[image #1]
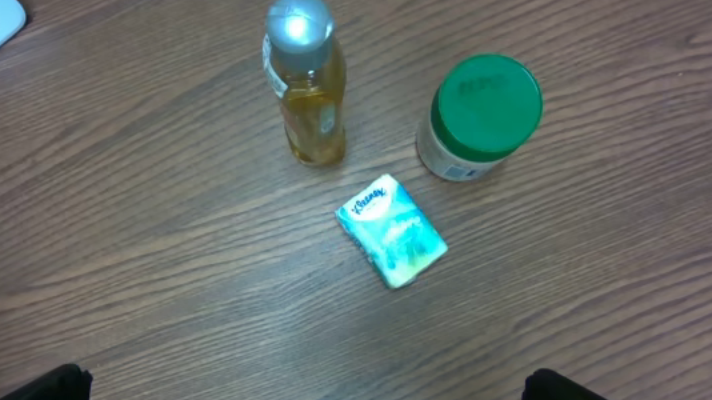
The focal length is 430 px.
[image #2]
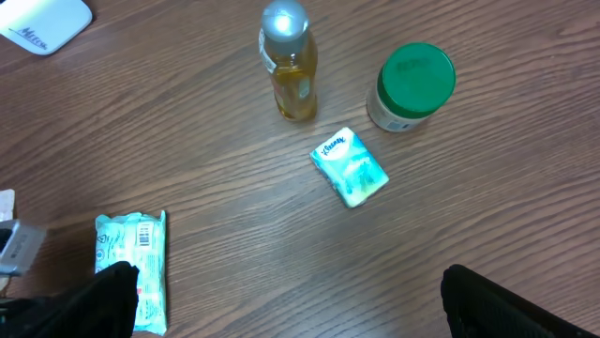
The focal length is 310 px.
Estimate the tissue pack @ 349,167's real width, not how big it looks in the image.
The tissue pack @ 349,167 is approximately 0.07 metres in width.

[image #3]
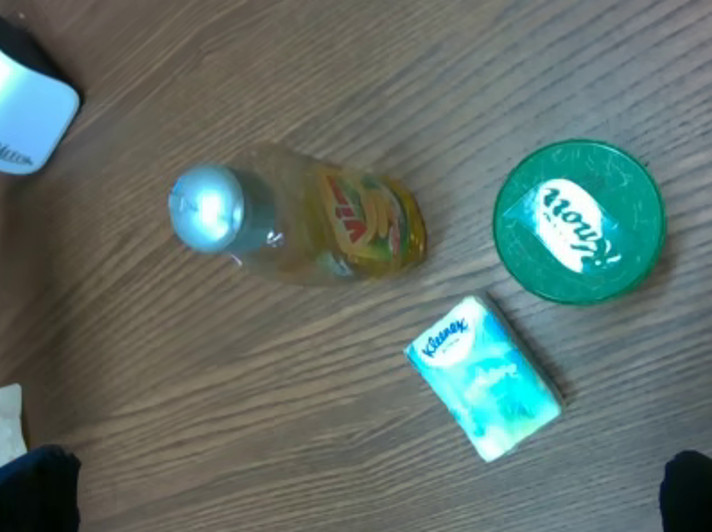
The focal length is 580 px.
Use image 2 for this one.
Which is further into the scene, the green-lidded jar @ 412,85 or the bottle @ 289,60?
Of the two, the green-lidded jar @ 412,85 and the bottle @ 289,60, the farther is the green-lidded jar.

